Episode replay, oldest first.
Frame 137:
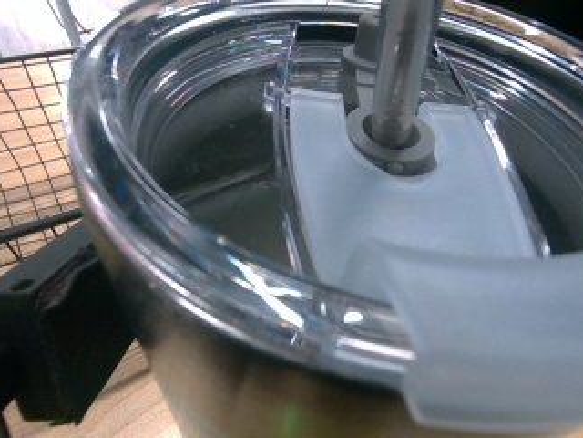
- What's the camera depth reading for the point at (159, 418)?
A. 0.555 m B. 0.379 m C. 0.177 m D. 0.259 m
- C.
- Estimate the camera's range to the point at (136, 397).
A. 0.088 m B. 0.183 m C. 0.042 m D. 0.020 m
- B.
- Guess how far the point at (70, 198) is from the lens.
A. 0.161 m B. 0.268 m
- B.
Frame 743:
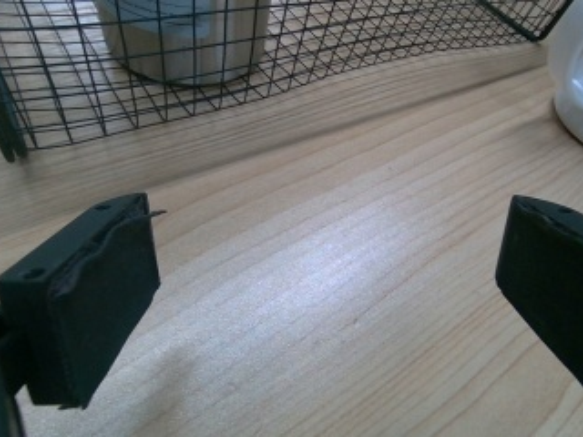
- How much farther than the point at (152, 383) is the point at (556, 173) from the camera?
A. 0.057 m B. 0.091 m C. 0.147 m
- B.
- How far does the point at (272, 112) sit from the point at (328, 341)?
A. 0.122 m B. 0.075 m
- A.
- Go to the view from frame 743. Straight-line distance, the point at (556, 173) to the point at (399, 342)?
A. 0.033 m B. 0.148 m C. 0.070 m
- B.
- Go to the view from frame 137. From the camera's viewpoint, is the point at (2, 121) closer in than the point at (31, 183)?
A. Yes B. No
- B.
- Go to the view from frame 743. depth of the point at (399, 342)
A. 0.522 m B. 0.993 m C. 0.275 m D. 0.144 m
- D.
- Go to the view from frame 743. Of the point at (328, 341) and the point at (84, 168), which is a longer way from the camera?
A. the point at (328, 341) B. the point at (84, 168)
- B.
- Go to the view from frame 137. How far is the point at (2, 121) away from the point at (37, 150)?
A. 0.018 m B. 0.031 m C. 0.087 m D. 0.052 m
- D.
